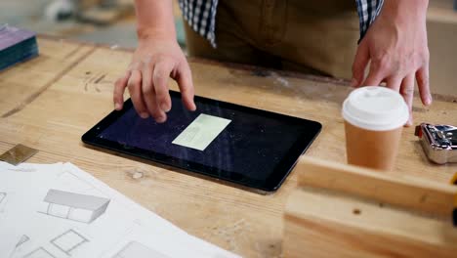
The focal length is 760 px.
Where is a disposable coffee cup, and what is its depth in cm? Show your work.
Position in the image: (374, 126)
Opposite edges: (371, 167), (376, 86)
Span in pixels = √((376 − 371)² + (167 − 86)²) = 81 px
Real span ≈ 10.5 cm
Distance from the camera = focal length × real span ÷ span in pixels = 760 × 10.5 ÷ 81 = 98.5 cm
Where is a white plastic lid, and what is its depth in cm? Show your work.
Position in the image: (375, 108)
Opposite edges: (343, 106), (408, 111)
Span in pixels = √((408 − 343)² + (111 − 106)²) = 65 px
Real span ≈ 8.4 cm
Distance from the camera = focal length × real span ÷ span in pixels = 760 × 8.4 ÷ 65 = 98.2 cm
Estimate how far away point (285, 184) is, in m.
1.16
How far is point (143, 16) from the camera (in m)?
1.40
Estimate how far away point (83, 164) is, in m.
1.22
